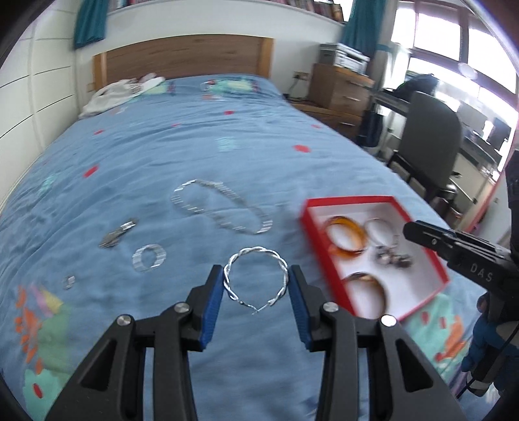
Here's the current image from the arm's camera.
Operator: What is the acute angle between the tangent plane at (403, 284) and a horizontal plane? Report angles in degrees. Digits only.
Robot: 2
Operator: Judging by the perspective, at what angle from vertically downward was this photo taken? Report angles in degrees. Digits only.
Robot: 48
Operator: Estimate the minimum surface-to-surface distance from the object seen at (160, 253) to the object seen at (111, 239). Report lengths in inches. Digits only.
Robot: 1.5
